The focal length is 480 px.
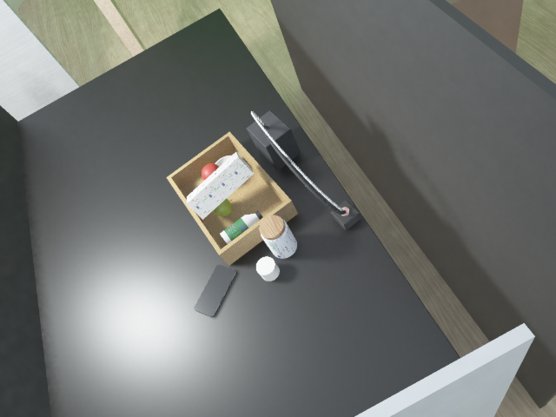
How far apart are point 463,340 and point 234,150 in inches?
42.82

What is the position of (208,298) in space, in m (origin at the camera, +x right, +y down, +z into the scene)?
(-0.202, 0.259, 1.369)

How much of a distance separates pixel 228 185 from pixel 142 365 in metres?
0.563

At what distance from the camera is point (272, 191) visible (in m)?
1.506

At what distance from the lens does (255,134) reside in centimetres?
148.3

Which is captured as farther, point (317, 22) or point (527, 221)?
point (317, 22)

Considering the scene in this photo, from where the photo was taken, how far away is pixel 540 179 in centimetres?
83.6

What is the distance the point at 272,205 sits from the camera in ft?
4.849

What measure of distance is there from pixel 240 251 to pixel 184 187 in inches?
14.44

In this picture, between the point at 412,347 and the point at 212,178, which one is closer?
the point at 412,347

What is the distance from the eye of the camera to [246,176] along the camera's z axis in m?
1.403

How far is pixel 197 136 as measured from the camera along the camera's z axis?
1.739 metres

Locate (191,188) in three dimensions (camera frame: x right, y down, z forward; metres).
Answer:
(-0.293, -0.066, 1.612)

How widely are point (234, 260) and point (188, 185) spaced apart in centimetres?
36.0

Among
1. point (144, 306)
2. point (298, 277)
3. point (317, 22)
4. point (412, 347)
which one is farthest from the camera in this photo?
point (317, 22)

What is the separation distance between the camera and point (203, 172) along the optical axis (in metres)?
1.505

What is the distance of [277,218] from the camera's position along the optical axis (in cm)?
129.3
